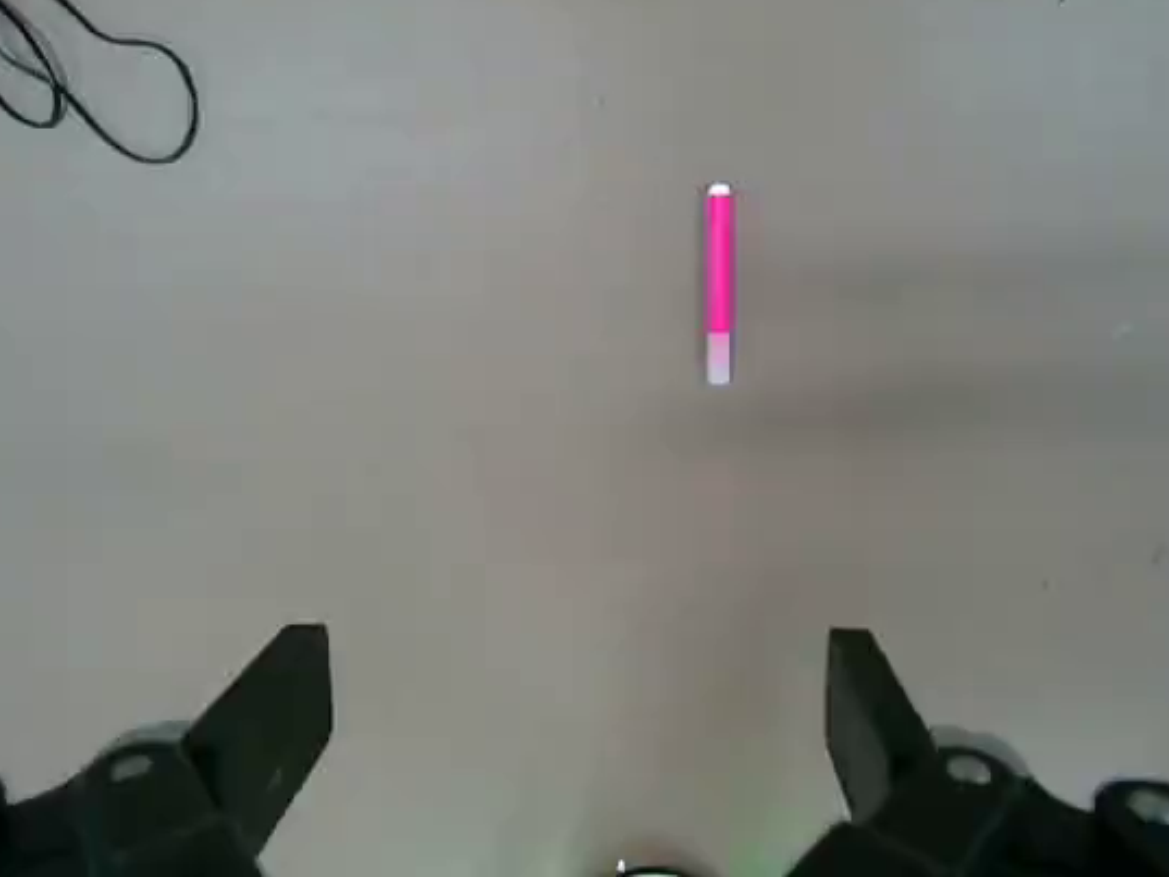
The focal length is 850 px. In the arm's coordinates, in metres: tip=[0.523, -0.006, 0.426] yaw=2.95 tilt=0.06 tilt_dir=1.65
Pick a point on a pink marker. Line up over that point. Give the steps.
Pink marker: pixel (719, 196)
Spot straight below the gripper: (617, 325)
Error right in the picture ~ 0.067 m
Error up in the picture ~ 0.085 m
Picture right, in the arm's axes = (cos(yaw), sin(yaw)) = (cos(2.95), sin(2.95)) = (-0.982, 0.190)
Picture up, in the arm's axes = (-sin(yaw), cos(yaw)) = (-0.190, -0.982)
Move = error right * picture right + error up * picture up = 0.067 * (-0.982, 0.190) + 0.085 * (-0.190, -0.982) = (-0.082, -0.071) m
Target = tip + move = (0.523, -0.006) + (-0.082, -0.071) = (0.441, -0.077) m
Distance to move = sqrt((-0.082)**2 + (-0.071)**2) = 0.108 m
Lined up already (within 0.02 m)? 0.108 >= 0.02, so no
